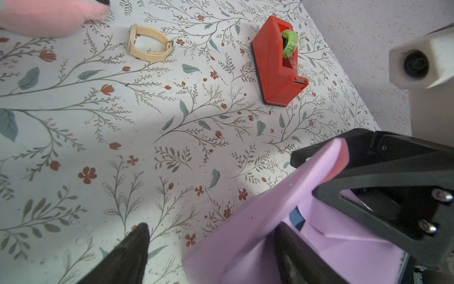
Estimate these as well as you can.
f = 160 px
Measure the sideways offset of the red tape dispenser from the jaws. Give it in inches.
Right: 4.8 in
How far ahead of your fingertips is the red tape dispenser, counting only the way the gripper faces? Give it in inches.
Roughly 10.1 in
